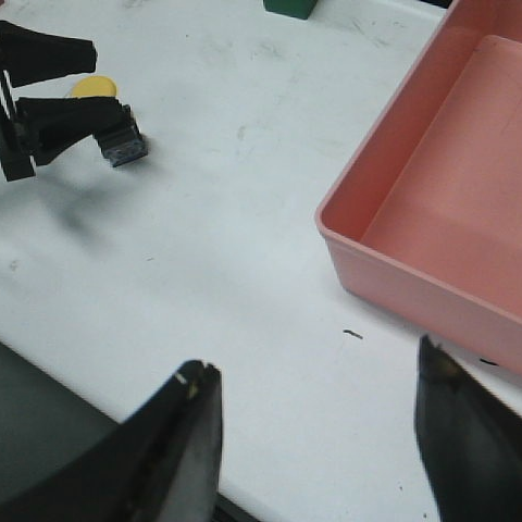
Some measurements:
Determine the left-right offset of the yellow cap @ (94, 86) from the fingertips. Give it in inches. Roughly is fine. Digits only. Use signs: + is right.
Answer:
-7
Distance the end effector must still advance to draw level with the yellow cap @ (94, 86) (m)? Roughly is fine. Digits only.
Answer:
0.35
